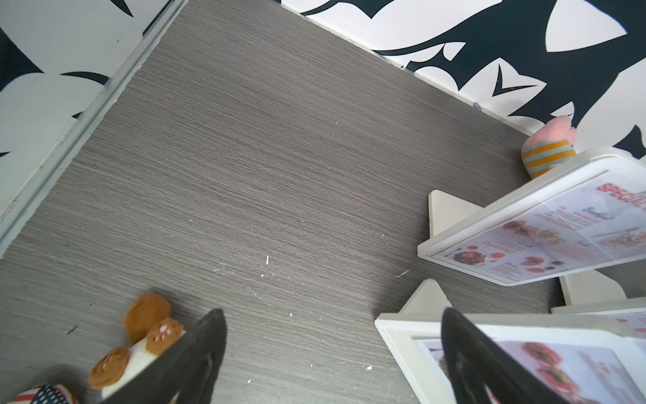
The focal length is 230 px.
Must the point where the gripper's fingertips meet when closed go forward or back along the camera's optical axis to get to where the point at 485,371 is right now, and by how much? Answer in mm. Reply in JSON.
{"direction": "back", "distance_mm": 26}

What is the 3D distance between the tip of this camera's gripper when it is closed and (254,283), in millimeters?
200

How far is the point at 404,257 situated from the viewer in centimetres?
32.3

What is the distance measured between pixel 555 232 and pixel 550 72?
331 mm

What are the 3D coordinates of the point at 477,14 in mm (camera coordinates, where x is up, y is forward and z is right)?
(264, 355, 234)

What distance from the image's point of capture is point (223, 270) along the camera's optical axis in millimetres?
264

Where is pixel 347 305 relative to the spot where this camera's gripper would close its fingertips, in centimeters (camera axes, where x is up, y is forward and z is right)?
(-8.1, 19.1, 2.3)

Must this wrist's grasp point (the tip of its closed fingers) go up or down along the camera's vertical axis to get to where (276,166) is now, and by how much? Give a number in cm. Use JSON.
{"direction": "up", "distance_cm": 8.7}

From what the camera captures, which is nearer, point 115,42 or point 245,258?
point 245,258

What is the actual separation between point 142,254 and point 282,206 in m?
0.160

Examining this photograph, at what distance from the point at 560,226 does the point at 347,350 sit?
256 mm

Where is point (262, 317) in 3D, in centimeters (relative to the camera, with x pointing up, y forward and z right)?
(-13.3, 26.1, -7.6)

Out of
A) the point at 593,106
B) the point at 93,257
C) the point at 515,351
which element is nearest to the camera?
the point at 515,351

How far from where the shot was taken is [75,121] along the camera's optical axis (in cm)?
31.3

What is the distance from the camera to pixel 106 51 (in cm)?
32.4

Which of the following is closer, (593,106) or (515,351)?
(515,351)

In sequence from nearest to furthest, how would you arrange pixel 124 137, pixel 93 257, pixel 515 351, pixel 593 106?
pixel 515 351 < pixel 93 257 < pixel 124 137 < pixel 593 106

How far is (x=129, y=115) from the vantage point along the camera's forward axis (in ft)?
0.941

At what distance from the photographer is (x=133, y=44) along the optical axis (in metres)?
0.358

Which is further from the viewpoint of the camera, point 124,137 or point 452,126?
point 452,126

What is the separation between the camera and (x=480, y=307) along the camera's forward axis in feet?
1.087

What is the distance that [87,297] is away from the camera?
0.750 feet

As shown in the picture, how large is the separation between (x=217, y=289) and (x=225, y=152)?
161 millimetres

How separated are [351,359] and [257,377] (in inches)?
4.22

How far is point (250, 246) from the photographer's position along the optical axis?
27.8 centimetres

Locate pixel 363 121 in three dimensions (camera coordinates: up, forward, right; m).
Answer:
(0.112, 0.373, 0.057)

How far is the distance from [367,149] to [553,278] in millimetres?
378
